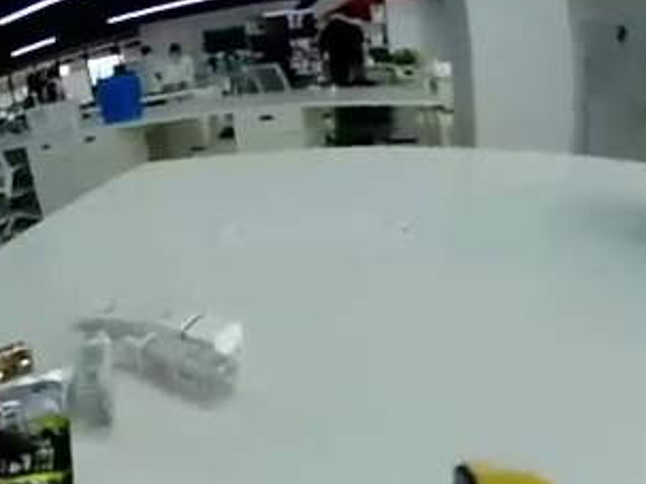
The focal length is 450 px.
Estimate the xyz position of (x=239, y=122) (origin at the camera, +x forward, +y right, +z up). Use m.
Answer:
(2.429, -0.445, 0.676)

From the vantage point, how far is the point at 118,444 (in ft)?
0.890

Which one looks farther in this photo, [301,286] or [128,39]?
[128,39]

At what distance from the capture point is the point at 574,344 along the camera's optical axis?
14.22 inches

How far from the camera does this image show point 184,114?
8.572ft

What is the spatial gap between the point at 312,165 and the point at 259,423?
78.6 centimetres

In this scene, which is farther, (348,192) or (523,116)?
(523,116)

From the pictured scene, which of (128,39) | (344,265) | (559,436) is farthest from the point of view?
(128,39)

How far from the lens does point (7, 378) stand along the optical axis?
333mm

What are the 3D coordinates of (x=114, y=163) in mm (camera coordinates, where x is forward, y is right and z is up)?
(2622, -1316, 532)

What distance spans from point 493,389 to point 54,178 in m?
3.098

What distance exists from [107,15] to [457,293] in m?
6.104

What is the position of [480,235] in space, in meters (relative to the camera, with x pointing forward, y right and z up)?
(0.595, 0.221, 0.012)

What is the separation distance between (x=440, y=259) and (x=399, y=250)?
56 millimetres

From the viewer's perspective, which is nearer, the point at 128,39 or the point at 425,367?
the point at 425,367

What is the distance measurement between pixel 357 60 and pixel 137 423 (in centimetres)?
412.7

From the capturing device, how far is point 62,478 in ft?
0.765

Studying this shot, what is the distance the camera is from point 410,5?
17.993ft

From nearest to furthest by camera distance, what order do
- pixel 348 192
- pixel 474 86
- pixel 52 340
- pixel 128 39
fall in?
pixel 52 340 → pixel 348 192 → pixel 474 86 → pixel 128 39

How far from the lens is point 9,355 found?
14.46 inches

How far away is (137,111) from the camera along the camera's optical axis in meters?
2.816

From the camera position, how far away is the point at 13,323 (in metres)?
0.430

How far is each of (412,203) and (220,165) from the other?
1.858ft
